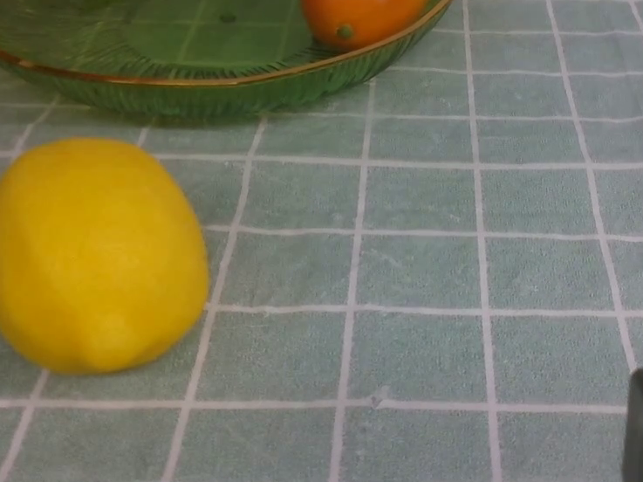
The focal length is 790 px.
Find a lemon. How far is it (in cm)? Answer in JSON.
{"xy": [91, 244], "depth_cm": 23.1}
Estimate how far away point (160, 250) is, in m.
0.24
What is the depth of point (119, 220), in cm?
23.7
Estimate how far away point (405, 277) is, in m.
0.29
